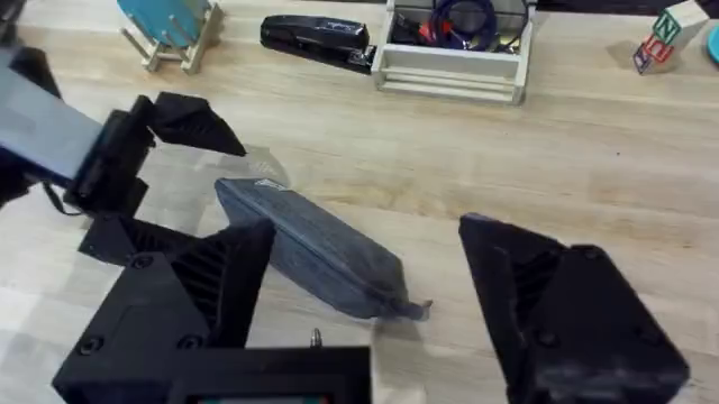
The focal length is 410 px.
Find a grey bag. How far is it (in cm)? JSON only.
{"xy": [328, 257], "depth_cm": 37.7}
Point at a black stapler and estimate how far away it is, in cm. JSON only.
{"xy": [326, 39], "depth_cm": 53.8}
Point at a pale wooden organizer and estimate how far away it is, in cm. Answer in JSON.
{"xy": [480, 76], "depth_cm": 51.5}
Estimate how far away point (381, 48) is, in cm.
51.8
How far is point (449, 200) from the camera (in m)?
0.475
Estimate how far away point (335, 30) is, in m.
0.519
